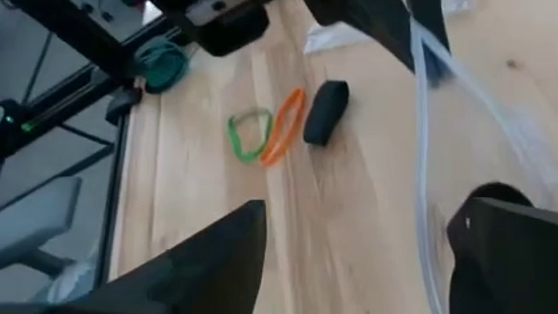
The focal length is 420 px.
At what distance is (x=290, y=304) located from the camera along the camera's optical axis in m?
0.300

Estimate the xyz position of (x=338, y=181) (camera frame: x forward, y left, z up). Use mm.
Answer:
(327, -47, -19)

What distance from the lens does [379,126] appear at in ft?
1.083

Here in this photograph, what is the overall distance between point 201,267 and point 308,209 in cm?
26.1

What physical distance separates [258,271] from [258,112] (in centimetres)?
32.8

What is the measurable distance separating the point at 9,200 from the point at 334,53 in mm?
2305

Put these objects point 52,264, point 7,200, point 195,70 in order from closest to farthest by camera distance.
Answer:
point 195,70
point 52,264
point 7,200

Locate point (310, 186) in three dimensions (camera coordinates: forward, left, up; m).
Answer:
(0.340, -0.027, -0.023)

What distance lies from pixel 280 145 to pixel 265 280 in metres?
0.118

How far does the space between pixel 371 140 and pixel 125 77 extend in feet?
1.254

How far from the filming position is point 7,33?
3427mm

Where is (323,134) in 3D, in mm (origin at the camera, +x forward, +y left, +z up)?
(343, -38, 19)

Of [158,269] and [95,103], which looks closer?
[158,269]

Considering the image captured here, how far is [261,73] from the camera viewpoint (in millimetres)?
451

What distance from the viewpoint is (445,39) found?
0.131m

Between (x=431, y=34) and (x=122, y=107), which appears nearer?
(x=431, y=34)

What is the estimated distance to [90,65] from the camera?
0.624m

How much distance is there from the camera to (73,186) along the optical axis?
664 millimetres

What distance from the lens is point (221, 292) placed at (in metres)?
0.079

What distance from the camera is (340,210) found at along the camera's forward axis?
31.4 centimetres

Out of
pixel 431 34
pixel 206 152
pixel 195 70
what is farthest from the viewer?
pixel 195 70

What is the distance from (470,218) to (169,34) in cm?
53.1

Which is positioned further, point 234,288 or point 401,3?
point 401,3
